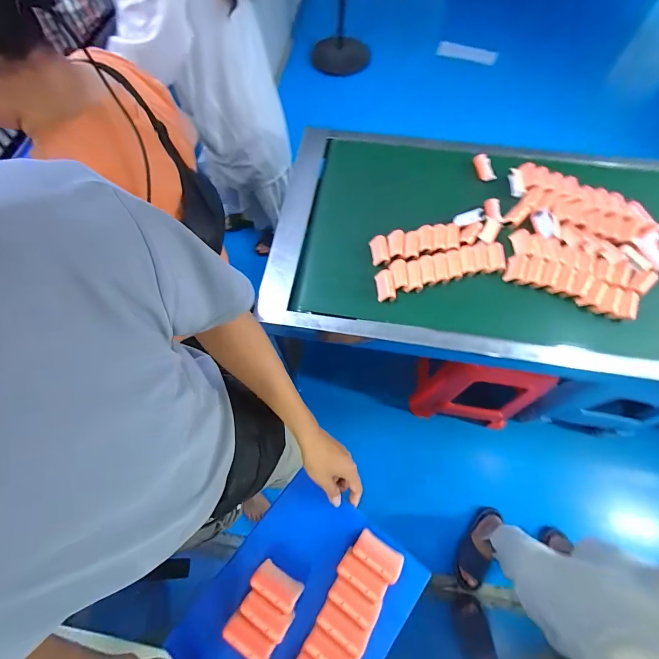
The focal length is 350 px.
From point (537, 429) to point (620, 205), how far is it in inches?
48.78

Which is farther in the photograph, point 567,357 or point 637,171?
point 637,171

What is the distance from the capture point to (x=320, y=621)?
0.51m

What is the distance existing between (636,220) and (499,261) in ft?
1.38

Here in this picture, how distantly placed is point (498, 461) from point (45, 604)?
6.565 ft

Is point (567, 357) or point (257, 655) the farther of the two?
point (567, 357)

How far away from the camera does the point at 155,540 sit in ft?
1.16

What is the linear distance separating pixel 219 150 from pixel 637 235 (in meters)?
1.33

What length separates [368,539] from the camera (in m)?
0.56

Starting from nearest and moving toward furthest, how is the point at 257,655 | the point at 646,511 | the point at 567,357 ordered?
the point at 257,655 → the point at 567,357 → the point at 646,511

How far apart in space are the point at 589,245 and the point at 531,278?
0.627ft

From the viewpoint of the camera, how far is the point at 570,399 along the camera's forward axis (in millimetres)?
1204

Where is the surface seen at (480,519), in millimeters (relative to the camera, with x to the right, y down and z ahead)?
(559, 700, 1279)

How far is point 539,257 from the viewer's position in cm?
89.0

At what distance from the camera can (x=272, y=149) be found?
4.234 ft

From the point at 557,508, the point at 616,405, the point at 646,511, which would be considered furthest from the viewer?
the point at 557,508

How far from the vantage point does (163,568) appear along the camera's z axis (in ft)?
2.11

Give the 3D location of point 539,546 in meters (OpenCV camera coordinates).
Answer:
(0.613, 0.635, 1.013)

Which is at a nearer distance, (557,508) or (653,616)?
(653,616)

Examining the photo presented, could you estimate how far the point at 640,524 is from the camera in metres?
1.40

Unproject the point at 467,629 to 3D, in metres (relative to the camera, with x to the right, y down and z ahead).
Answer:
(0.460, 0.998, 1.151)

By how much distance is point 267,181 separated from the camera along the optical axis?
52.68 inches

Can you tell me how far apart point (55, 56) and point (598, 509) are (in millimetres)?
2213
